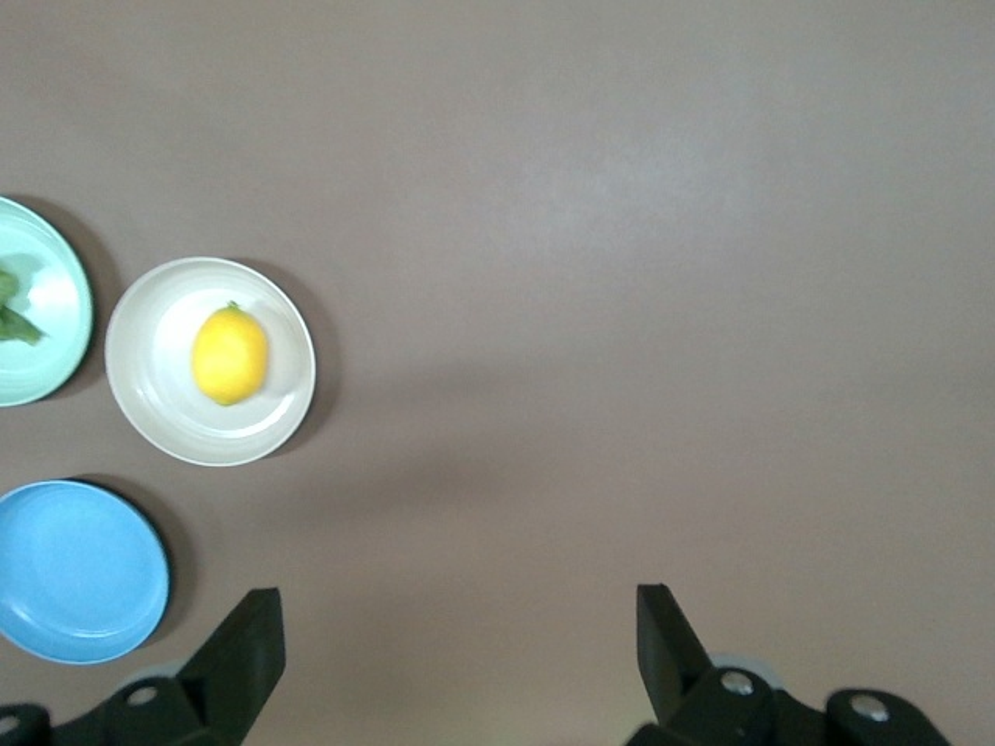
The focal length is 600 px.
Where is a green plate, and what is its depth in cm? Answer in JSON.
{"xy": [55, 333], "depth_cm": 57.9}
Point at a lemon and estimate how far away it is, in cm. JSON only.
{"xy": [227, 352], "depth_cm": 51.8}
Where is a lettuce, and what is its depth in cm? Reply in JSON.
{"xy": [17, 327], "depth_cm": 56.9}
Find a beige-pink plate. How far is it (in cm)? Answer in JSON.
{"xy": [157, 390], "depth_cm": 58.4}
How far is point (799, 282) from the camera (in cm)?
55.1
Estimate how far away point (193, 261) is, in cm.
55.3
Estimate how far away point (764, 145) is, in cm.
53.2
